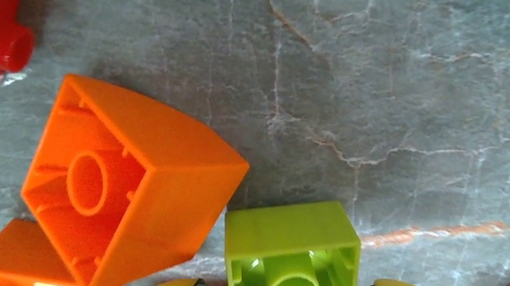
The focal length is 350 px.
Query: If the photo were rotated 180 degrees, which side of the lime green lego located at (291, 256) would the large orange lego located at (130, 184) be on, left or right?
Result: Right
Query: Within the frame, could more equal-width items be lined up side by side to the right of the large orange lego located at (130, 184) than to its left?
Result: Yes
Query: With y pointing up, when moving the mouse from the large orange lego located at (130, 184) to the lime green lego located at (291, 256), is the vertical offset negative or positive?
Result: Negative
